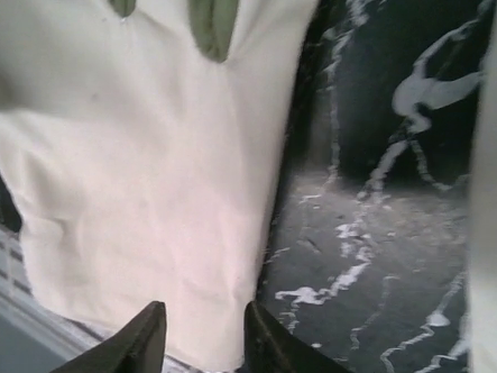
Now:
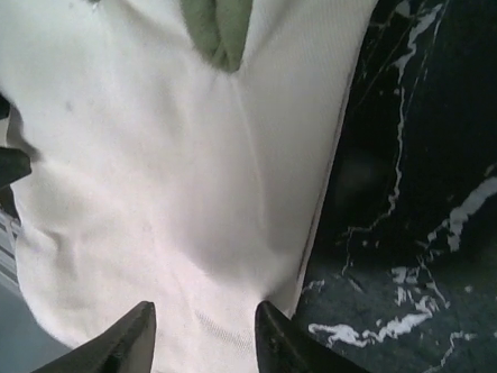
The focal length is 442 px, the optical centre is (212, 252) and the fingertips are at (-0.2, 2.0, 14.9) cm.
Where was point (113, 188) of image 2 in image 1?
[116, 172]
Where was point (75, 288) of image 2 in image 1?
[79, 266]
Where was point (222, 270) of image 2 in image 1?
[209, 235]
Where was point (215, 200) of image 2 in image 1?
[205, 174]
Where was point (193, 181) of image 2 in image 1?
[186, 158]
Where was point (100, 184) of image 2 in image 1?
[104, 170]
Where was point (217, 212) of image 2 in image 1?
[205, 184]
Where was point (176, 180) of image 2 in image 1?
[172, 159]
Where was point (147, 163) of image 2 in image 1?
[149, 146]
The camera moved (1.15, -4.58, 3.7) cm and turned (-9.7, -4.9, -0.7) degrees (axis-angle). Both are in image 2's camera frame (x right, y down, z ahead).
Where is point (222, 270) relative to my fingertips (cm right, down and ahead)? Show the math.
Match in image 1: (209, 235)
Lens distortion: small
With the camera's turn undone = (209, 235) rotated by (9.7, 4.9, 0.7) degrees = (248, 159)
Parallax in y = 159 - 270 = -111 px
Pixels from centre = 159 - 252 = -93 px
Depth = (focal length * move down - pixels from centre * move ahead) / parallax = (442 * (-4.58) - (-93) * 3.7) / (-111) = (-2024.36 - (-344.1)) / (-111) = -1680.26 / (-111) = 15.1 cm
Right of the camera = (x - centre x) * depth / focal length = (222 - 212) * 15.1 / 442 = 0.3 cm
Down from the camera = (y - centre y) * depth / focal length = (270 - 252) * 15.1 / 442 = 0.6 cm
From the fingertips = (right, down, depth) - fingertips = (0.3, 0.6, 15.1) - (-0.2, 2.0, 14.9) = (0.5, -1.4, 0.2) cm
If I closed now, would that point be between the fingertips? maybe
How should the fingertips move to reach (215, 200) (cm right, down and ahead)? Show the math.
Match in image 1: (205, 174)
Lens distortion: small
With the camera's turn undone = (205, 174) rotated by (9.7, 4.9, 0.7) degrees = (245, 93)
Parallax in y = 93 - 200 = -107 px
Pixels from centre = 93 - 252 = -159 px
Depth = (focal length * move down - pixels from centre * move ahead) / parallax = (442 * (-4.58) - (-159) * 3.7) / (-107) = (-2024.36 - (-588.3)) / (-107) = -1436.06 / (-107) = 13.4 cm
Right of the camera = (x - centre x) * depth / focal length = (215 - 212) * 13.4 / 442 = 0.1 cm
Down from the camera = (y - centre y) * depth / focal length = (200 - 252) * 13.4 / 442 = -1.6 cm
From the fingertips = (right, down, depth) - fingertips = (0.1, -1.6, 13.4) - (-0.2, 2.0, 14.9) = (0.3, -3.6, -1.5) cm
If I closed now, would that point be between the fingertips? no
